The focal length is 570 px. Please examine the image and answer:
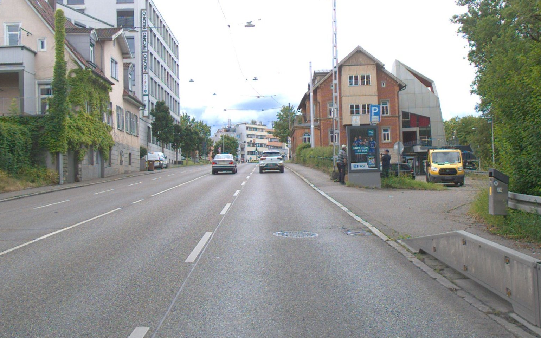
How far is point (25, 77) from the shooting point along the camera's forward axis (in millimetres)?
34799

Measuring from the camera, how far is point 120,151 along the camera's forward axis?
4577cm

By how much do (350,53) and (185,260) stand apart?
215 feet

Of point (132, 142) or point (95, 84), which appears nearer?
point (95, 84)

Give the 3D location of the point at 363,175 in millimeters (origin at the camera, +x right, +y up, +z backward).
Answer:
(4079, -286, -24800)

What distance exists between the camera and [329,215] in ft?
45.9

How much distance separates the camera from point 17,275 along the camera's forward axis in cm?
720

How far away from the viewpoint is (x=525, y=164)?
1082 cm

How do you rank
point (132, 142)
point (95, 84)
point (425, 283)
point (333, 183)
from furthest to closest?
point (132, 142)
point (95, 84)
point (333, 183)
point (425, 283)

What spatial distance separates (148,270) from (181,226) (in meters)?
4.41

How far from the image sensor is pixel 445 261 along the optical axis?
802cm

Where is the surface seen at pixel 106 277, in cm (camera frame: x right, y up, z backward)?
(-203, -128, -712)

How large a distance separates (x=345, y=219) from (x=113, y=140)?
32791 millimetres

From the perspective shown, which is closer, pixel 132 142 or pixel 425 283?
pixel 425 283

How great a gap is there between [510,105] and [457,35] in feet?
151

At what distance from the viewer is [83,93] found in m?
36.6

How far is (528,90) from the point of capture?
10.8 meters

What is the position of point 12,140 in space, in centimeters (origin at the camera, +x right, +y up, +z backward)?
(-1293, 137, -2863)

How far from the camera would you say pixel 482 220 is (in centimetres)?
1256

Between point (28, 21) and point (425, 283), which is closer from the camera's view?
point (425, 283)

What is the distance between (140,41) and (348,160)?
54258mm

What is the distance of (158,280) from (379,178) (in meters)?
19.0

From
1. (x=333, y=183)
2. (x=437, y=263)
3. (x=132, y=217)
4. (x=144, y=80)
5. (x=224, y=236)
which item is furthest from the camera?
(x=144, y=80)
